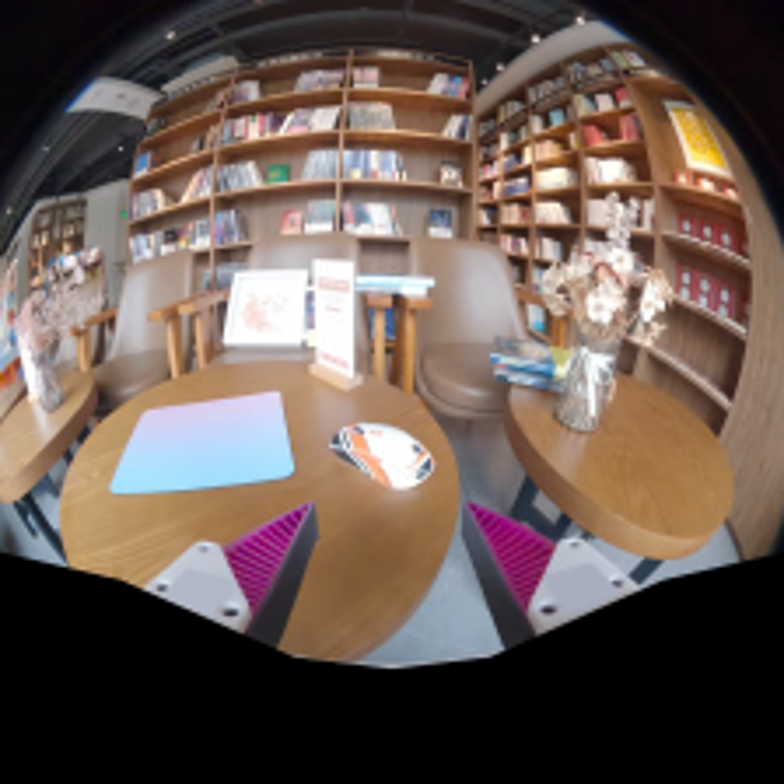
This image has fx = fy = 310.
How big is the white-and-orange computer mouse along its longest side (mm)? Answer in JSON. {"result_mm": 105}
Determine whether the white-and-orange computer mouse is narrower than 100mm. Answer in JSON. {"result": true}
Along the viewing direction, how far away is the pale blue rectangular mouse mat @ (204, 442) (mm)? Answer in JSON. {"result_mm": 351}
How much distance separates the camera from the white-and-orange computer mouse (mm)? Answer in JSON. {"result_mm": 325}
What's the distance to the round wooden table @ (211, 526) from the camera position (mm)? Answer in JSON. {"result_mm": 242}
